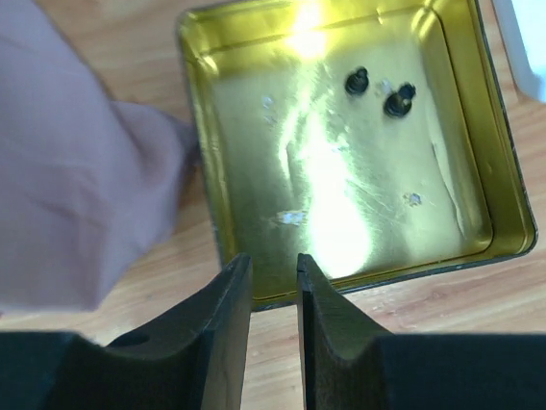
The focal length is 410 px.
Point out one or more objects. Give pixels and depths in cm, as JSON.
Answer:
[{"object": "tray", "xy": [517, 207], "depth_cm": 22.2}]

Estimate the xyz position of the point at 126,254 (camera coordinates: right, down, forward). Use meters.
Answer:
(-0.072, 0.025, 0.207)

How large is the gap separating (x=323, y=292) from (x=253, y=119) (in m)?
0.19

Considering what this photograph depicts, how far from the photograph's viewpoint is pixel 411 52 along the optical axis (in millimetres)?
275

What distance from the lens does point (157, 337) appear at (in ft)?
0.25

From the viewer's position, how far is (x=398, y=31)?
0.28m

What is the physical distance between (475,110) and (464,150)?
1.10 inches

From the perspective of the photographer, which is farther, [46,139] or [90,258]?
[46,139]

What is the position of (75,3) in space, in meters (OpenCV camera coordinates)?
(-0.138, -0.141, 0.296)

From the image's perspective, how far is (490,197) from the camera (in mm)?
255

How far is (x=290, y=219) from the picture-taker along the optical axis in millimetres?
270

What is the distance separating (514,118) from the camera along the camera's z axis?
0.887ft

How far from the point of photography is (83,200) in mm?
212

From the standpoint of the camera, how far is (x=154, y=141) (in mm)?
246

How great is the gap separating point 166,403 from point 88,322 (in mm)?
252

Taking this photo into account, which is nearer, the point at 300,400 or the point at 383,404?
the point at 383,404

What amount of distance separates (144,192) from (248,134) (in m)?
0.09

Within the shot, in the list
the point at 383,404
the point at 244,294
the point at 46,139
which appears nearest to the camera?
the point at 383,404
